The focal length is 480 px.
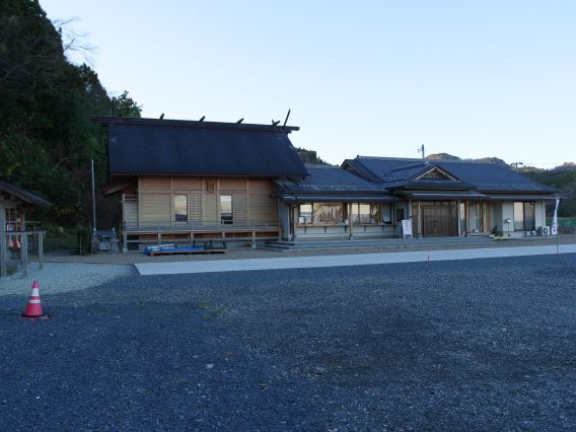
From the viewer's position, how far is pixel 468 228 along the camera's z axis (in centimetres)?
2962

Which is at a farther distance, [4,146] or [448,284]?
[4,146]

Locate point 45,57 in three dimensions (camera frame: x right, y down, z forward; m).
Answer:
(-15.16, -9.91, 30.18)

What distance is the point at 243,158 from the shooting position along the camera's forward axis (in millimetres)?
26659

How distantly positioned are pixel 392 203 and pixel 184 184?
12147 mm

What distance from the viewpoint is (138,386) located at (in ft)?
14.6

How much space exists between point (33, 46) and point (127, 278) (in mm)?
23601

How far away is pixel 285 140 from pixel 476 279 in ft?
63.6

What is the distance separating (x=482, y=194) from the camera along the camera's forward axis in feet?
97.2

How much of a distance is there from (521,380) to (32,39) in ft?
110

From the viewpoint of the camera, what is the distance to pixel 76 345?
19.4ft

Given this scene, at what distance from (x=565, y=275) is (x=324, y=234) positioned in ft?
49.3

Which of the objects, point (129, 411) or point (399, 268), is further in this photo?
point (399, 268)

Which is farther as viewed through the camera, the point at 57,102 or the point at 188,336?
the point at 57,102

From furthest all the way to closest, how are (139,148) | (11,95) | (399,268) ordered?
(11,95) > (139,148) > (399,268)

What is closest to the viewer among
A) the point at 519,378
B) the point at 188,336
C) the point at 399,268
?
the point at 519,378

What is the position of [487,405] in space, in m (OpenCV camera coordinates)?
(1.66, 1.58, 3.99)

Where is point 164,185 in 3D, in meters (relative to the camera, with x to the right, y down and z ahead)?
(-6.37, -1.60, 24.94)

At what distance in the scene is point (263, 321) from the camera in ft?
23.7

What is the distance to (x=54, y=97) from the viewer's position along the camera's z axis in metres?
34.2

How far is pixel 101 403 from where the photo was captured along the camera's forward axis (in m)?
4.05

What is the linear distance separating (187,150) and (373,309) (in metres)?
20.0

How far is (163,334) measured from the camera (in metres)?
6.47
